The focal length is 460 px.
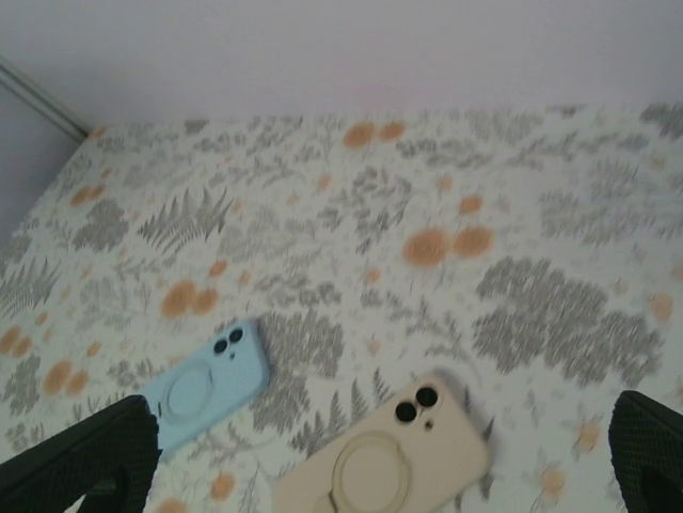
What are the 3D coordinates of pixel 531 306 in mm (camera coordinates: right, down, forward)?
(137, 36, 320)

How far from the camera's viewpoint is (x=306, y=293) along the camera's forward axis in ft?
1.402

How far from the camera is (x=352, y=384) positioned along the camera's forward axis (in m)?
0.357

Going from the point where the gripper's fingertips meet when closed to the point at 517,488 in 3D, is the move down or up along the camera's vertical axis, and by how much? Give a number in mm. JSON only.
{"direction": "down", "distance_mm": 106}

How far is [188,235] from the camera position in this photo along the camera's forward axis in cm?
56.1

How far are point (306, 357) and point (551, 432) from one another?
0.199m

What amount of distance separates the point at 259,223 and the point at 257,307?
105mm

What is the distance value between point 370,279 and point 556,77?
0.234 meters

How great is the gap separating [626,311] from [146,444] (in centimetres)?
29.7

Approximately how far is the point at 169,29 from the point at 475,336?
1.589ft

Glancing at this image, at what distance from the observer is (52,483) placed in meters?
0.070

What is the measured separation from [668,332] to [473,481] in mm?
153

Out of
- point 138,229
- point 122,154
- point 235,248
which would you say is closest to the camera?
point 235,248

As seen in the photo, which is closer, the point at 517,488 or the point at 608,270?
the point at 517,488

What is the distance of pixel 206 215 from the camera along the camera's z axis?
0.564m

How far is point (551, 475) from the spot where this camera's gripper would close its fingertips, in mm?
225

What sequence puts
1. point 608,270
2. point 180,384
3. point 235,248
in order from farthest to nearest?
point 235,248 > point 180,384 > point 608,270

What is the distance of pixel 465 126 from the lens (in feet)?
1.443

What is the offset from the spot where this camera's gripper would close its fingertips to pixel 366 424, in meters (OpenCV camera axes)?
(0.009, 0.084, 0.228)

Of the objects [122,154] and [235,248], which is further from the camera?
[122,154]

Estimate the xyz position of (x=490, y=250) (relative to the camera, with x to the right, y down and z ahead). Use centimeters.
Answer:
(11.9, -0.5, 35.9)

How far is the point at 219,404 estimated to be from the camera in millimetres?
394

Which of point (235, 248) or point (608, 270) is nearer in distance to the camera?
point (608, 270)

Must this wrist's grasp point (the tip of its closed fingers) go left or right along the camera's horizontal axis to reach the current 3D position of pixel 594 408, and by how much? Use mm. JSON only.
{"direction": "right", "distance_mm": 147}

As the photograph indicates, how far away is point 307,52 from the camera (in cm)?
47.9

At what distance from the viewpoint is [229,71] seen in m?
0.563

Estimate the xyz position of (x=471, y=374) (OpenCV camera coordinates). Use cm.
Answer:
(9.2, 8.3, 31.6)
